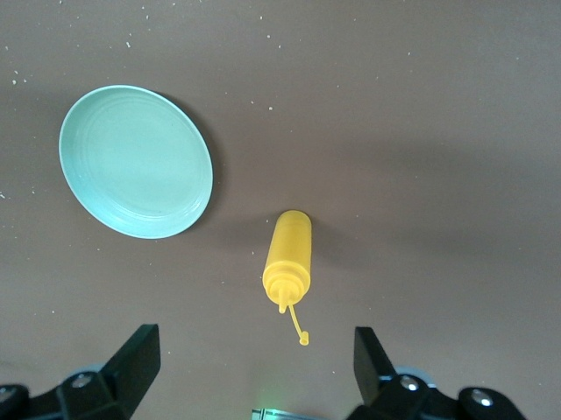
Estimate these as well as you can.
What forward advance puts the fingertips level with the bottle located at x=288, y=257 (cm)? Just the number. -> 17.5
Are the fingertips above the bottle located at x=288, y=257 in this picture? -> no
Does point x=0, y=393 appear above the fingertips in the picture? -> no
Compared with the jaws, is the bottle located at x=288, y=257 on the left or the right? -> right
